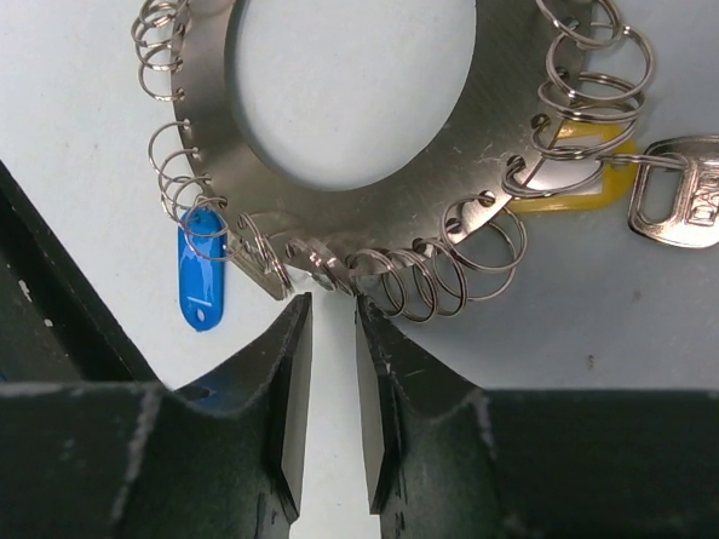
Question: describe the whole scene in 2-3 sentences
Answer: A flat metal ring with holes along its edge lies on a pale surface, with small wire split rings looped through the holes. A blue tag hangs at the left, and a yellow tag and a silver key head are at the right. Two dark gripper jaws come in from the bottom, and a dark edge runs down the left side.

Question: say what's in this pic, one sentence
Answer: A dark two-jaw gripper is over a flat metal ring lined with small wire rings, some of which hold keys and coloured tags, on a pale surface.

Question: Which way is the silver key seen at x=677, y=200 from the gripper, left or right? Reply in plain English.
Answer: I'd say right.

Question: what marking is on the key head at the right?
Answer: raised lettering

